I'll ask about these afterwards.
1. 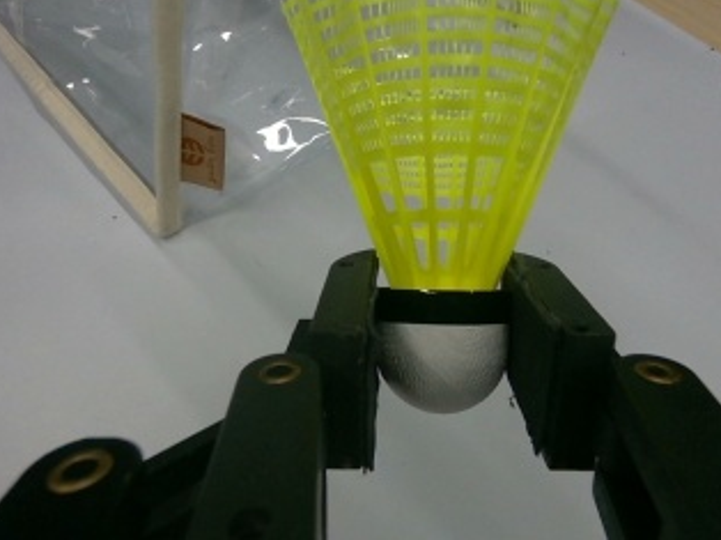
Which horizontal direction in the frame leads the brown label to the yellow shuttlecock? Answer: right
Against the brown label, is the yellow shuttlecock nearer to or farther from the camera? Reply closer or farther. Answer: closer
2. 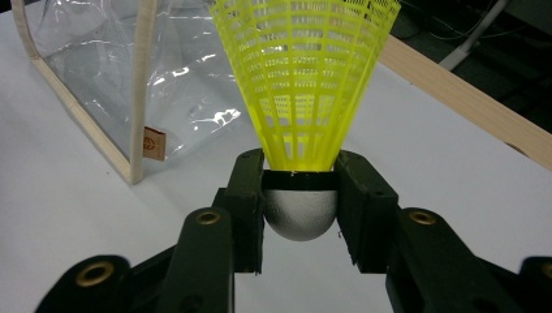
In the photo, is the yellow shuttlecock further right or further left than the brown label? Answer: right
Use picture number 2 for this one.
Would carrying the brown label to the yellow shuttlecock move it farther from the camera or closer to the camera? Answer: closer
